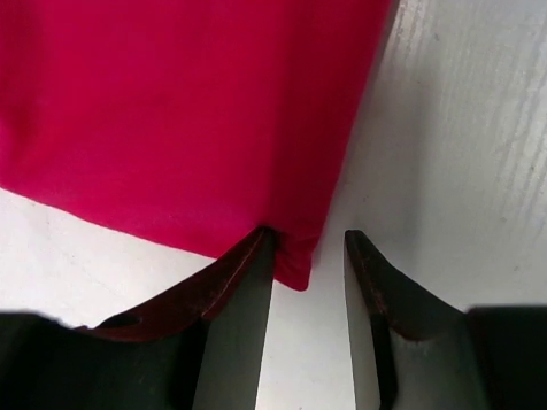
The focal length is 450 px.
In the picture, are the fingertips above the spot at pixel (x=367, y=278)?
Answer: Yes.
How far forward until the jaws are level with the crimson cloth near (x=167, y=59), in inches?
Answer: About 1.3in along the axis.
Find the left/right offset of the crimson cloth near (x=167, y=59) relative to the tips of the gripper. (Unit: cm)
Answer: 4.2cm left, more or less.
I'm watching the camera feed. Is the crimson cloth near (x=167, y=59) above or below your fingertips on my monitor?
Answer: In the 2D image, the crimson cloth near (x=167, y=59) is above the fingertips.
